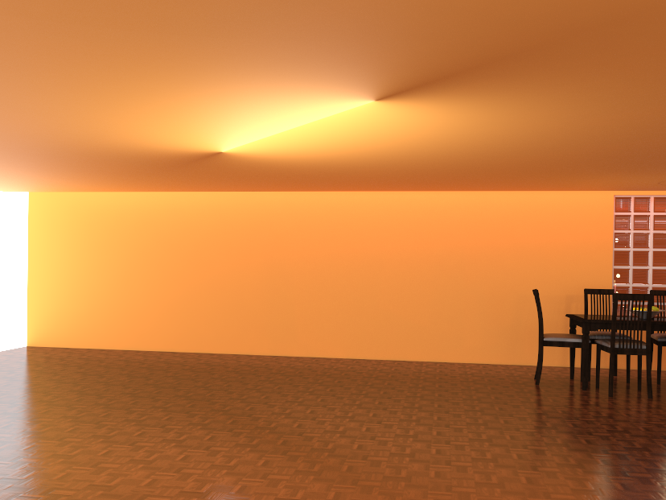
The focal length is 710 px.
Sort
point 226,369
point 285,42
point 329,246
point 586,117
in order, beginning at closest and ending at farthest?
point 285,42
point 586,117
point 226,369
point 329,246

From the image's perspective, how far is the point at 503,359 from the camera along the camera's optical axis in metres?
7.25

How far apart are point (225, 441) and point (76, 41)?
2336 mm

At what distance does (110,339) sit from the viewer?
7.89m

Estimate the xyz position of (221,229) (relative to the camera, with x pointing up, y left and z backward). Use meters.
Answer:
(0.22, 1.21, -7.73)

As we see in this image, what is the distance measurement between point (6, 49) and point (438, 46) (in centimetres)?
149

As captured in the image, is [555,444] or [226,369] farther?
[226,369]

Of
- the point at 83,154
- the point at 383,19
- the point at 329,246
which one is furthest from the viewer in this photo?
the point at 329,246

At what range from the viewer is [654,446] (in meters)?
3.99

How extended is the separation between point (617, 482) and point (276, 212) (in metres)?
4.97

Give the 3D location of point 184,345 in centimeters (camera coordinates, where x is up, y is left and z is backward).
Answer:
(-104, 163, -776)

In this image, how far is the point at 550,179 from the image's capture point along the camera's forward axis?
19.5ft

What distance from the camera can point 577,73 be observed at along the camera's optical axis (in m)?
2.71

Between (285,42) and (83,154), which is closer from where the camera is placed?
(285,42)

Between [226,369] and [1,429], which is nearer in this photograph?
[1,429]

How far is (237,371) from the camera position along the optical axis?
6447mm

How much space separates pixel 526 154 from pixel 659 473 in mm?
2102

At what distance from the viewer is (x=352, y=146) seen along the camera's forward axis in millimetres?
4398

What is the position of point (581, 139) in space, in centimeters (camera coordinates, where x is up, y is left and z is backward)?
(62, -141, -408)

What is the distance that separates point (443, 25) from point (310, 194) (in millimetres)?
5432

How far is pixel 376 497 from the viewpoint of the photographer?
9.84 feet

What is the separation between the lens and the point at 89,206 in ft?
26.1

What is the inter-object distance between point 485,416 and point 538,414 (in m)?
0.39
